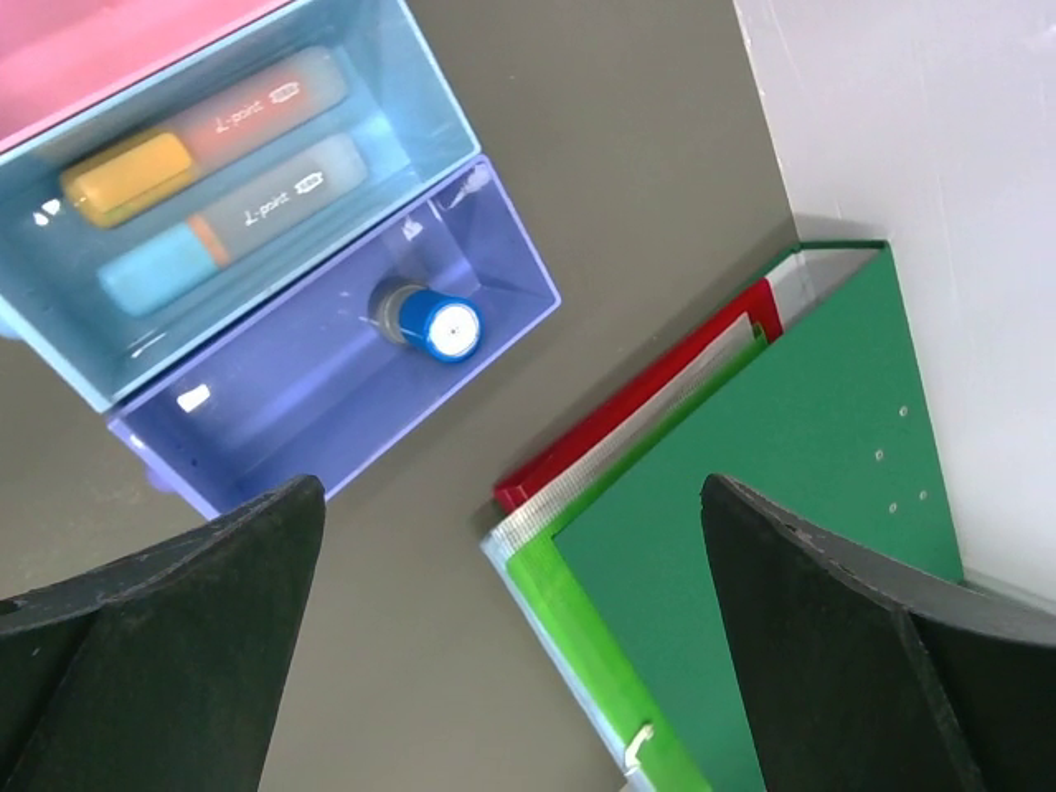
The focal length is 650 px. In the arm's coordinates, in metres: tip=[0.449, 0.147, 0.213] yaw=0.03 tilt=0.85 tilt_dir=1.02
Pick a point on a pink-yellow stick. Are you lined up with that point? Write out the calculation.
Pink-yellow stick: at (207, 139)
Where the gripper would land if lowered straight down: (304, 378)
Gap right in the picture ≈ -0.036 m
Gap up in the picture ≈ 0.102 m
Picture right, in the arm's axes = (cos(yaw), sin(yaw)) = (cos(0.03), sin(0.03)) = (1.000, 0.030)
Picture up, in the arm's axes = (-sin(yaw), cos(yaw)) = (-0.030, 1.000)
Move = gap right × picture right + gap up × picture up = -0.036 × (1.000, 0.030) + 0.102 × (-0.030, 1.000) = (-0.039, 0.101) m
Target = tip + move = (0.449, 0.147) + (-0.039, 0.101) = (0.410, 0.248) m
Distance to move = √((-0.039)² + 0.101²) = 0.108 m
Lined up (within 0.02 m)? 0.108 ≥ 0.02, so no
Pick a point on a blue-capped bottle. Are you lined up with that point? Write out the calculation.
Blue-capped bottle: at (433, 324)
Where the gripper would land if lowered straight down: (304, 378)
Gap right in the picture ≈ 0.038 m
Gap up in the picture ≈ 0.029 m
Picture right, in the arm's axes = (cos(yaw), sin(yaw)) = (cos(0.03), sin(0.03)) = (1.000, 0.030)
Picture up, in the arm's axes = (-sin(yaw), cos(yaw)) = (-0.030, 1.000)
Move = gap right × picture right + gap up × picture up = 0.038 × (1.000, 0.030) + 0.029 × (-0.030, 1.000) = (0.037, 0.030) m
Target = tip + move = (0.449, 0.147) + (0.037, 0.030) = (0.486, 0.177) m
Distance to move = √(0.037² + 0.030²) = 0.048 m
Lined up (within 0.02 m)? 0.048 ≥ 0.02, so no
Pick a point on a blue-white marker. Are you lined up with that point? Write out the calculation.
Blue-white marker: at (233, 231)
Where the gripper would land if lowered straight down: (304, 378)
Gap right in the picture ≈ -0.029 m
Gap up in the picture ≈ 0.066 m
Picture right, in the arm's axes = (cos(yaw), sin(yaw)) = (cos(0.03), sin(0.03)) = (1.000, 0.030)
Picture up, in the arm's axes = (-sin(yaw), cos(yaw)) = (-0.030, 1.000)
Move = gap right × picture right + gap up × picture up = -0.029 × (1.000, 0.030) + 0.066 × (-0.030, 1.000) = (-0.031, 0.065) m
Target = tip + move = (0.449, 0.147) + (-0.031, 0.065) = (0.418, 0.212) m
Distance to move = √((-0.031)² + 0.065²) = 0.072 m
Lined up (within 0.02 m)? 0.072 ≥ 0.02, so no
